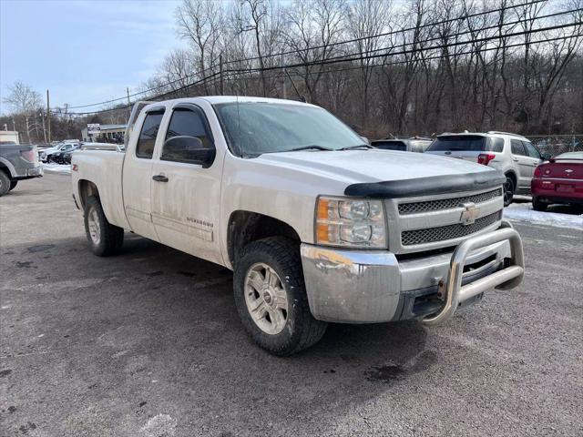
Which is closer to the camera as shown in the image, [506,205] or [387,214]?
[387,214]

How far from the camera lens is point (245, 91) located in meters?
37.7

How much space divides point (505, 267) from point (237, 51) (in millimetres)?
43140

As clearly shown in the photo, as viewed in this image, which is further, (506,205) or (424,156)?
(506,205)

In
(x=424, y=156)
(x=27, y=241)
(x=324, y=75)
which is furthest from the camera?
(x=324, y=75)

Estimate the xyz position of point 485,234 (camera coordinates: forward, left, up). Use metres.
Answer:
(3.05, -1.33, -0.11)

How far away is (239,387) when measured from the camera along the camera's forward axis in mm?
2852

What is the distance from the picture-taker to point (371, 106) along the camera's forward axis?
44375 millimetres

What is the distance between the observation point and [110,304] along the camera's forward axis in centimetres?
432

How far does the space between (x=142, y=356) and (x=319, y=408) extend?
4.67ft

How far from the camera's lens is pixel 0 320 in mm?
3990

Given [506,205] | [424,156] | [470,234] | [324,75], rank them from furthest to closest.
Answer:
[324,75]
[506,205]
[424,156]
[470,234]

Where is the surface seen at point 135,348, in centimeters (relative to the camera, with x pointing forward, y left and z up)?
(340, 119, -99)

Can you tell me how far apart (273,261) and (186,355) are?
992 millimetres

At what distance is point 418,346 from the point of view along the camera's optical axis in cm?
338

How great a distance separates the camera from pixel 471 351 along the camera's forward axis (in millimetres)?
3285

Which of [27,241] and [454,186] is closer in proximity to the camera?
[454,186]

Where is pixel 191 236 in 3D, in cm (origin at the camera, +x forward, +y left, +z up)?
(397, 89, -16)

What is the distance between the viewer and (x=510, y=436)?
235 cm

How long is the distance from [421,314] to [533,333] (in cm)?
145

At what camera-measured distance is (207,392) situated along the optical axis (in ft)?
9.14

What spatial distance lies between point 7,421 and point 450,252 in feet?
9.37

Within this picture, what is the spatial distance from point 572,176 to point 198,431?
9881 millimetres
